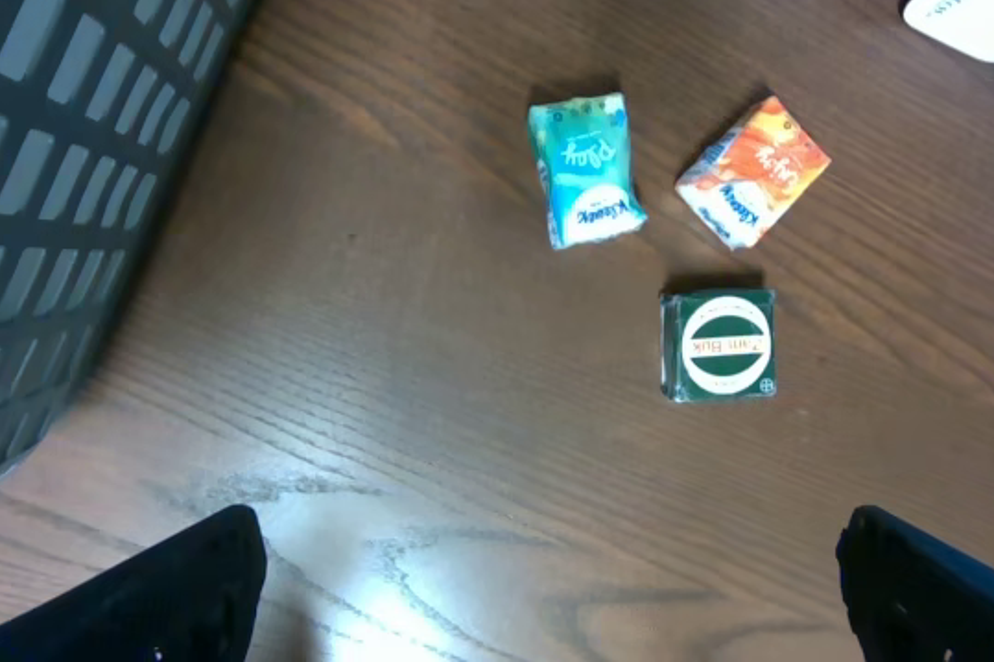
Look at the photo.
> is the teal sachet at (585, 168) thinner than 3 inches across
Answer yes or no.
Yes
> What is the distance between the camera and the orange sachet at (753, 168) in inches? No need to be exact.
13
> How big is the teal sachet at (585, 168) along its longest side in inches? No need to be exact.
3
> Distance of the teal sachet at (585, 168) from the lens in inches? No need to be exact.
12
> Does a 2 inches opening suffice to grasp the orange sachet at (753, 168) across its width? Answer yes or no.
No
> How far from the dark-green box at (720, 343) is the orange sachet at (753, 168) in inches? No need to be exact.
4
